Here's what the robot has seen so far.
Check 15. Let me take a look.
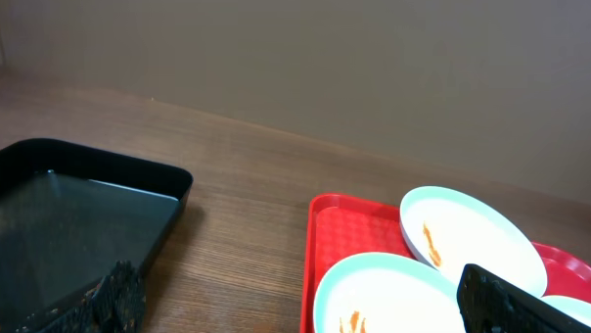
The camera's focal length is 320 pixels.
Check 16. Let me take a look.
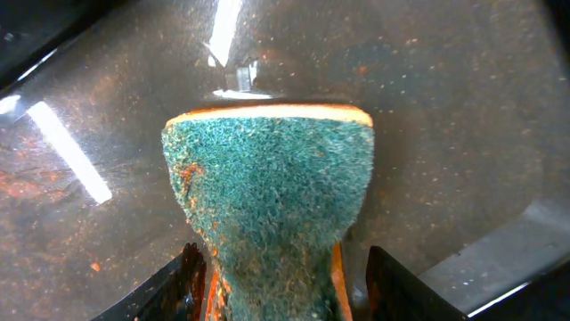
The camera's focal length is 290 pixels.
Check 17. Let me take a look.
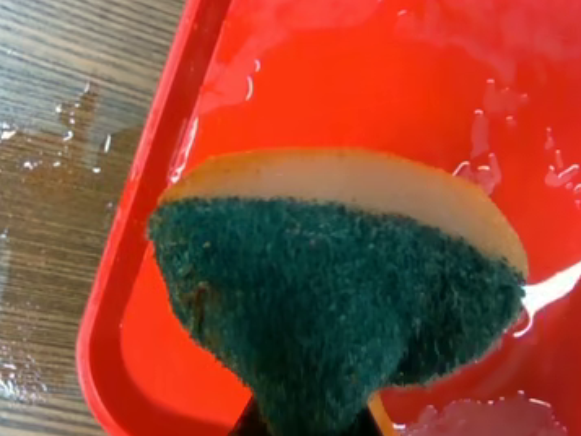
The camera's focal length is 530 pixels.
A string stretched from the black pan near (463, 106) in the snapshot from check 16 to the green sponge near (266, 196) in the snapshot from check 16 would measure 3.2 in.
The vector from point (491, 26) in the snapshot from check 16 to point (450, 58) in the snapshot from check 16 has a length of 0.7 in.
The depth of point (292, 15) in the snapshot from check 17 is 7.9 in.
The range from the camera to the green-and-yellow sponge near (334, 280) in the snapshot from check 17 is 2.9 in.
